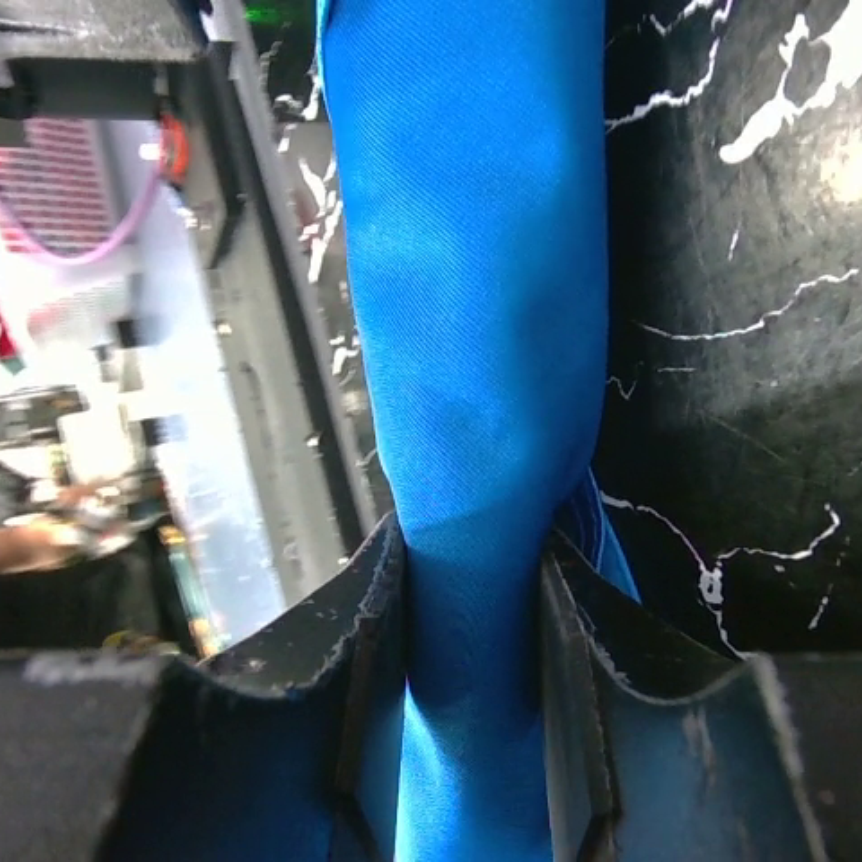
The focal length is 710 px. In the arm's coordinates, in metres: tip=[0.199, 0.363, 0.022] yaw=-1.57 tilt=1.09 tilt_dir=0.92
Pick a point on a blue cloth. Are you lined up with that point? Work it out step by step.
Blue cloth: at (466, 106)
Spot straight below the gripper: (531, 514)
Gap right in the image ≈ 0.021 m, after correcting for the viewing angle (in raw pixels, the point is left of the landing spot)
Gap up in the image ≈ 0.078 m
Image right, in the arm's axes = (cos(yaw), sin(yaw)) = (cos(-1.57), sin(-1.57)) = (0.001, -1.000)
Image up, in the arm's axes = (-sin(yaw), cos(yaw)) = (1.000, 0.001)
Move = gap right · image right + gap up · image up = 0.021 · (0.001, -1.000) + 0.078 · (1.000, 0.001) = (0.078, -0.021) m
Goal = tip + move = (0.199, 0.363) + (0.078, -0.021) = (0.277, 0.342) m
Length of the move = √(0.078² + (-0.021)²) = 0.081 m
Lined up (within 0.02 m)? 0.081 ≥ 0.02, so no
